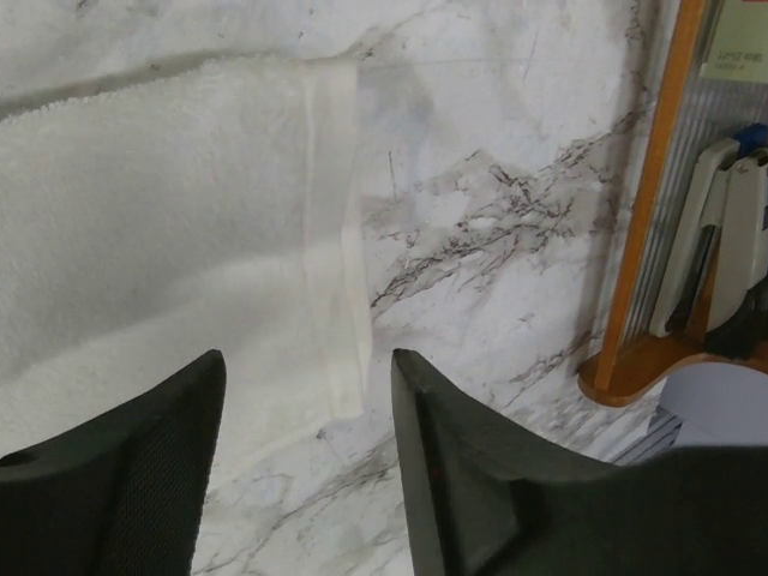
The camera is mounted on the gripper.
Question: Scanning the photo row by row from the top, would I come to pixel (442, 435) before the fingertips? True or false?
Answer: false

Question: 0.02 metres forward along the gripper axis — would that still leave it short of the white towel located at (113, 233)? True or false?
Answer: true

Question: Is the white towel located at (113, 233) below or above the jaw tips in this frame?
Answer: above

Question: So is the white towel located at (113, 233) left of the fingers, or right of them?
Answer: left

